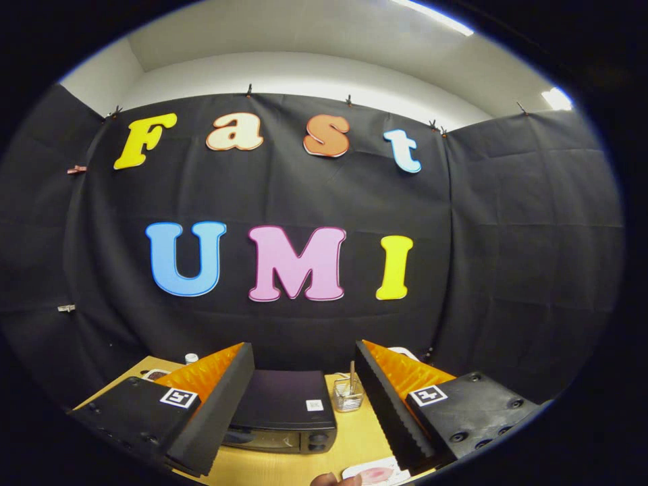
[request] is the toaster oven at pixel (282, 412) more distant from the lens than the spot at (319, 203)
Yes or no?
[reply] No.
